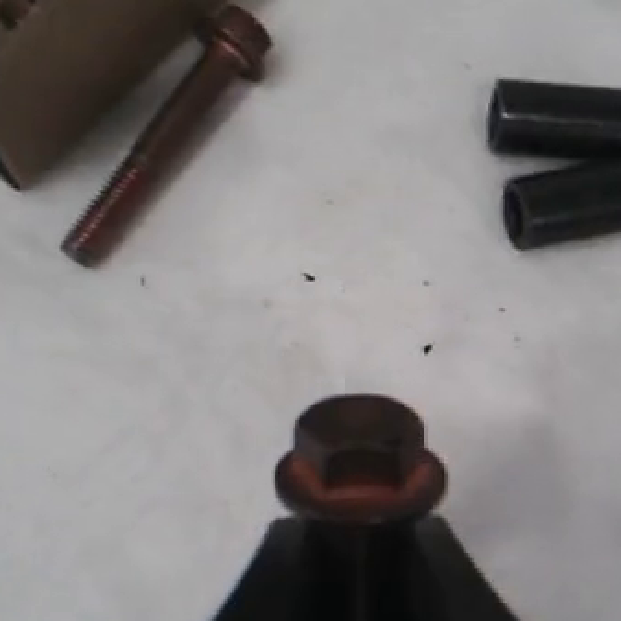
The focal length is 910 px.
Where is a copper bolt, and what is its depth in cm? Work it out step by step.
Pixel: (236, 39)
Opposite edges: (96, 263), (252, 17)
Size in the image = √((252 − 96)² + (263 − 17)²) = 291 px
Real size ≈ 7.1 cm
Depth = focal length × real size / size in the image = 910 × 7.1 / 291 = 22.2 cm
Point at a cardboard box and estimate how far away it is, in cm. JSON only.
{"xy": [23, 89], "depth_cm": 19.6}
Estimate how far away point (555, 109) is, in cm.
22.0
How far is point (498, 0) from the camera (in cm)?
24.6
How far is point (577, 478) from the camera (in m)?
0.214
